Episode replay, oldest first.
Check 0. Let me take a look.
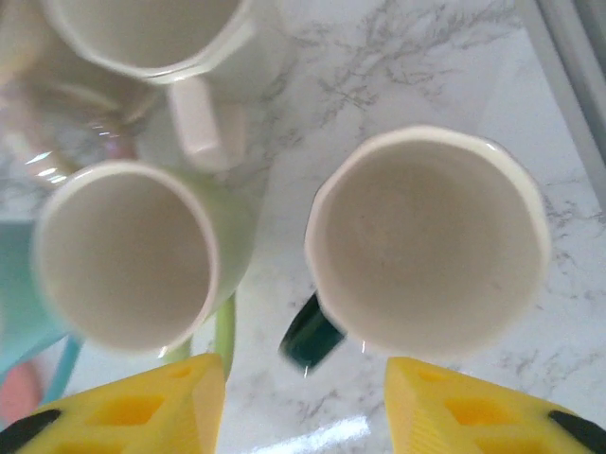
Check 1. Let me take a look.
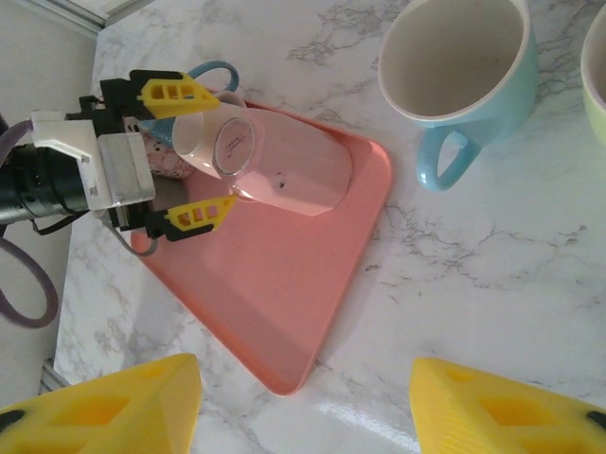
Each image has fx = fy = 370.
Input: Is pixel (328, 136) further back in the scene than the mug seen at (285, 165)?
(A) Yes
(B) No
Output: A
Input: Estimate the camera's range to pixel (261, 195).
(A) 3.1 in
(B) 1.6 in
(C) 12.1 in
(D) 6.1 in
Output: C
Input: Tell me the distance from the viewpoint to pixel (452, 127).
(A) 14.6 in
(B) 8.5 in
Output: B
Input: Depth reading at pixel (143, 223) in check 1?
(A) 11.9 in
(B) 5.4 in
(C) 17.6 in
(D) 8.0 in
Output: A
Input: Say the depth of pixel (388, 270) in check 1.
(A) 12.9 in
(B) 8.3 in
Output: A
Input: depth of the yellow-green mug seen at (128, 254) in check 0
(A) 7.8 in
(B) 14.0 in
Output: A
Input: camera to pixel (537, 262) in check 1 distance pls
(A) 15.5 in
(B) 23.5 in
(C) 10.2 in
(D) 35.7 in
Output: C
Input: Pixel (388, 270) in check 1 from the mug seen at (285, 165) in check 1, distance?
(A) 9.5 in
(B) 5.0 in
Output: B
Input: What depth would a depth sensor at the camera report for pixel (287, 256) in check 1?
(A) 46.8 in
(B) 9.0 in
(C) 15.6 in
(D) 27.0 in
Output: C
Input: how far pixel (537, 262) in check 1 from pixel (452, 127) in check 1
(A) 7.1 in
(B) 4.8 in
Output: B
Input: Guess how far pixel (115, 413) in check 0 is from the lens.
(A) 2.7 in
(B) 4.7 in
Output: A
